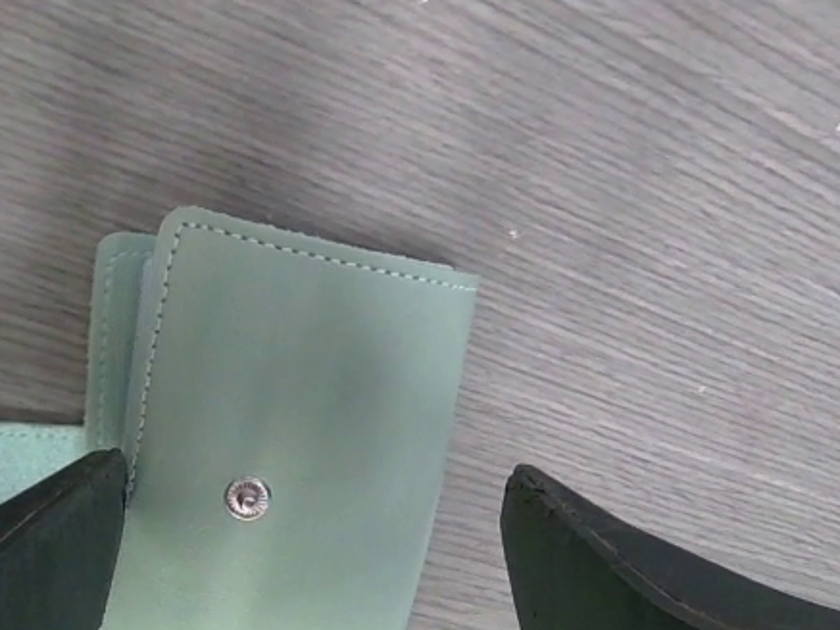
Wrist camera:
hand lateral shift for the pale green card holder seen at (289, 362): 4 mm to the left
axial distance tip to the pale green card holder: 13 mm
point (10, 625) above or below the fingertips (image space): below
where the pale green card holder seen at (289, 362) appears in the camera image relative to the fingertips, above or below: above
